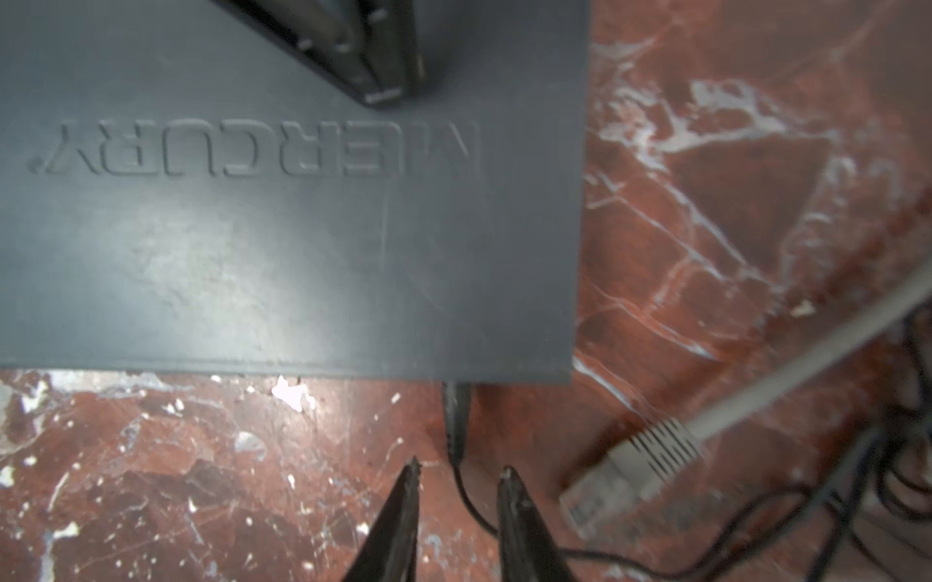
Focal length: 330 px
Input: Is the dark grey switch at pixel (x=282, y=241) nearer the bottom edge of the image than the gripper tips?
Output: no
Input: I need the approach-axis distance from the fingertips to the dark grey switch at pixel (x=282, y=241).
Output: 1.9 centimeters
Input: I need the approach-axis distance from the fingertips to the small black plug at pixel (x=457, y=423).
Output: 1.2 centimeters
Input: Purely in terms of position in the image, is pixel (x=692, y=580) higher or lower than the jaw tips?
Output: lower
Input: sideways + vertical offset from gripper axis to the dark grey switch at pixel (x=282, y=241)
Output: left 4.3 centimeters and up 6.1 centimeters
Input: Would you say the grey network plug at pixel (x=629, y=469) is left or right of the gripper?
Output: right
